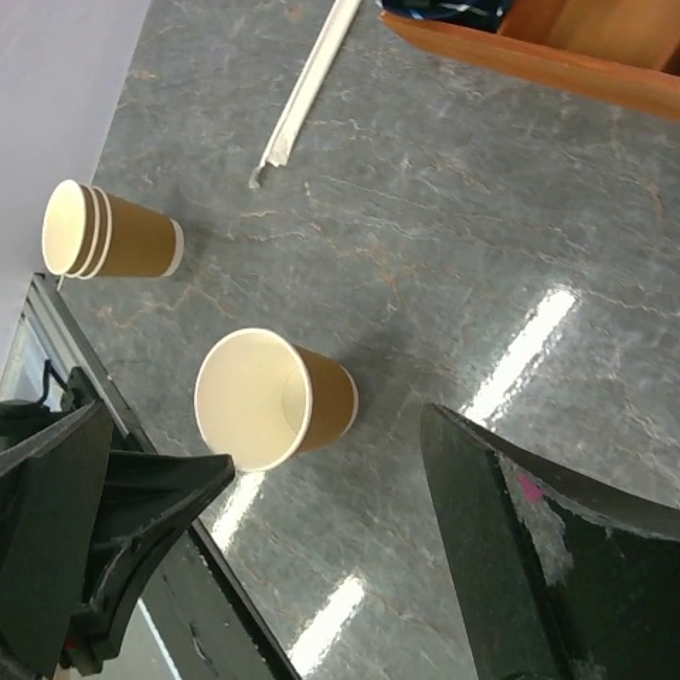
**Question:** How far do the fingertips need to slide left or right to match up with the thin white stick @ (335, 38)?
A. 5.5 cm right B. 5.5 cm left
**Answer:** A

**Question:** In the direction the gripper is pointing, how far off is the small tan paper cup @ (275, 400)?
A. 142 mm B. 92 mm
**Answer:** A

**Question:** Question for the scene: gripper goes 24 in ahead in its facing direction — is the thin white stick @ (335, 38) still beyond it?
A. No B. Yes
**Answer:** A

